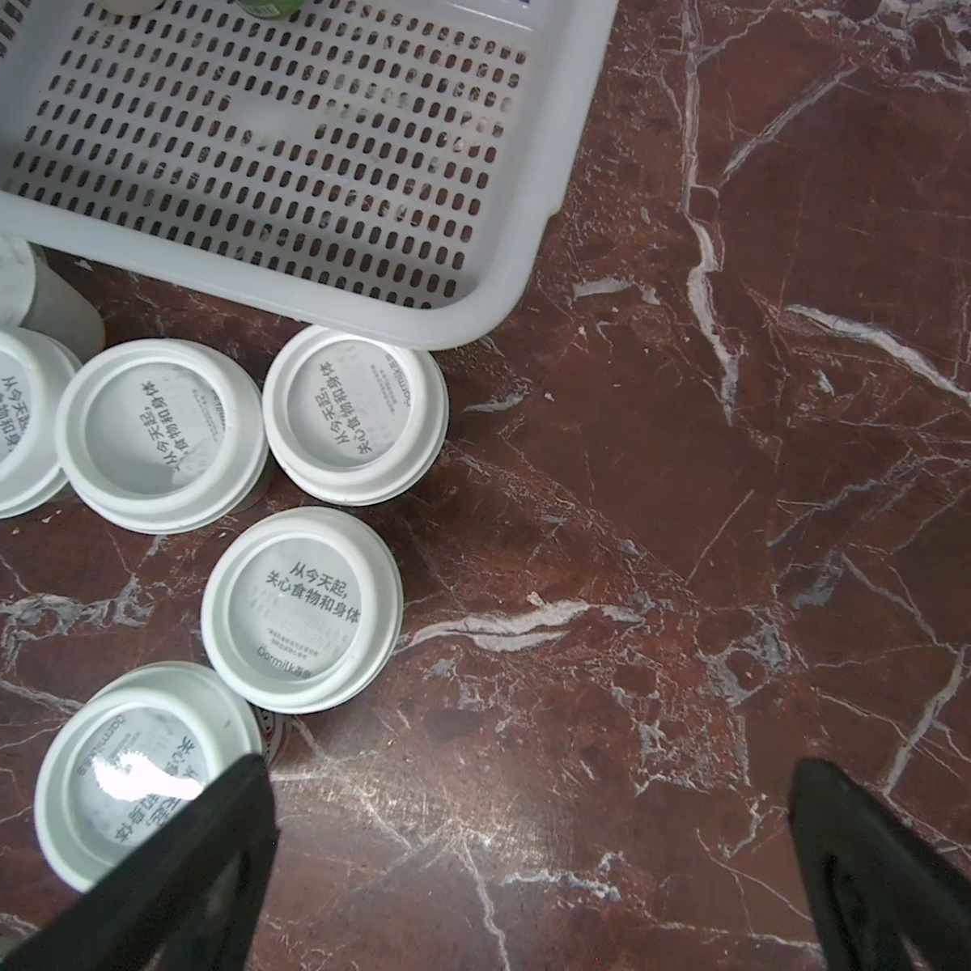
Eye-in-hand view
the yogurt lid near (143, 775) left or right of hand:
left
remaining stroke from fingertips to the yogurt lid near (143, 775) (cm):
7
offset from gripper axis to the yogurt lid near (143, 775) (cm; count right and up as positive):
[-14, -9]
